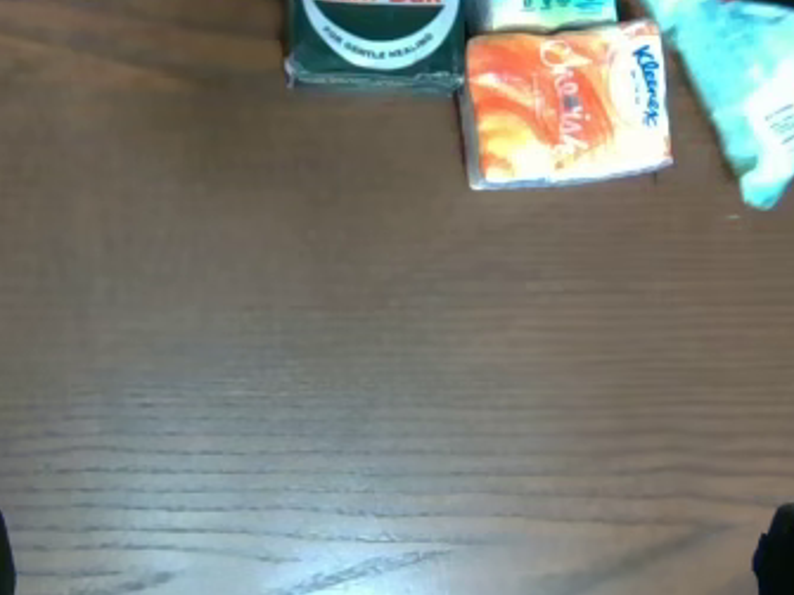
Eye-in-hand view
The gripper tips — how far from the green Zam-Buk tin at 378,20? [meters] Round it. It's 0.21 m.
